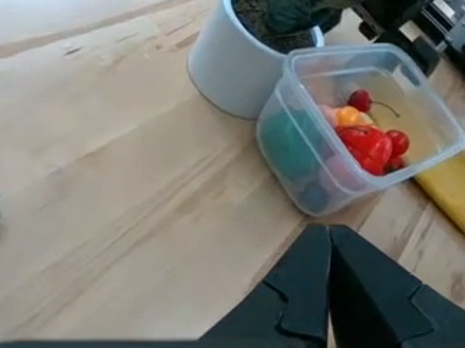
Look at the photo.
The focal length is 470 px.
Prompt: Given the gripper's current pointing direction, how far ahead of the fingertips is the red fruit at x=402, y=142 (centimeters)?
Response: 33.1 cm

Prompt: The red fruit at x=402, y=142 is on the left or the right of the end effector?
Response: right

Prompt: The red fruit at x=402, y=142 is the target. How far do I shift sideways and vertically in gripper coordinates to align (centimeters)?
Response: right: 9.4 cm, then down: 7.4 cm

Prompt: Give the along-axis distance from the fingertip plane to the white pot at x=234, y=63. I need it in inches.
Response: 10.7 in

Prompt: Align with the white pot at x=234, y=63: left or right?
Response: left

